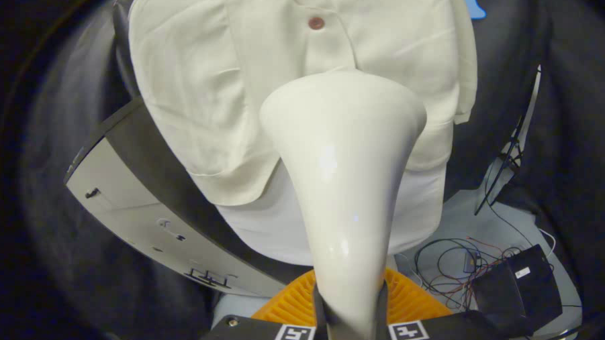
Question: From this vantage point, how far off is the cream shirt at (220, 66) in millimetres? Leave out the unit.
Answer: 209

Question: Estimate how far from the lens the spot at pixel (541, 194) is. Measure in millimetres. Leave out the unit.
Answer: 557

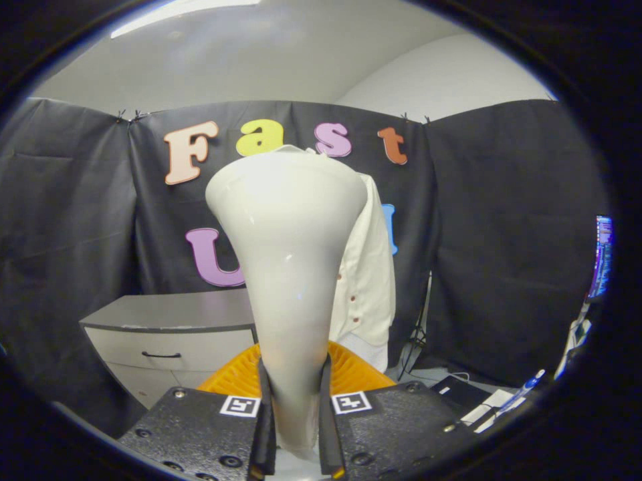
Question: From this vantage point, how far off is the grey cabinet at (168, 334) in millimetres? Leave out the unit.
Answer: 364

Question: Estimate how far from the lens the cream buttoned shirt at (368, 280) is. Measure in millimetres. Leave out the unit.
Answer: 626

